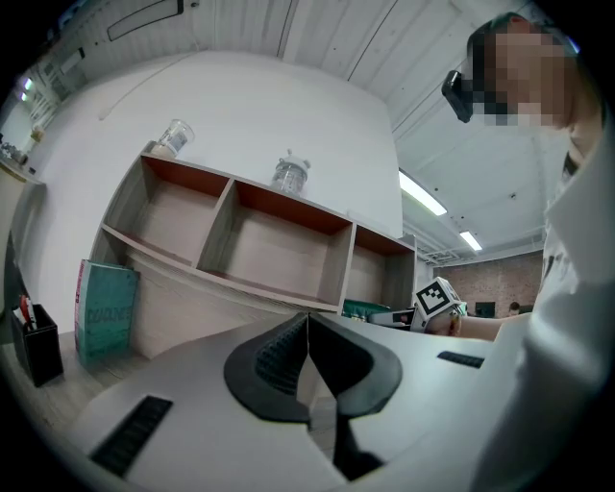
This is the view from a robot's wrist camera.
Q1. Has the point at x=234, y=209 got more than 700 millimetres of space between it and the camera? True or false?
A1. false

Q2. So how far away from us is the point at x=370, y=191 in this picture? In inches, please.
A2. 23 inches

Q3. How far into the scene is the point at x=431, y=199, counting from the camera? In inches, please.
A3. 61 inches

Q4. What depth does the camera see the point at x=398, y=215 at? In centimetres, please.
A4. 61 centimetres

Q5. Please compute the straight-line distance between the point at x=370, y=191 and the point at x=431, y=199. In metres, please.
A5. 1.74 metres

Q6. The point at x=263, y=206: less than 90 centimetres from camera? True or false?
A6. true

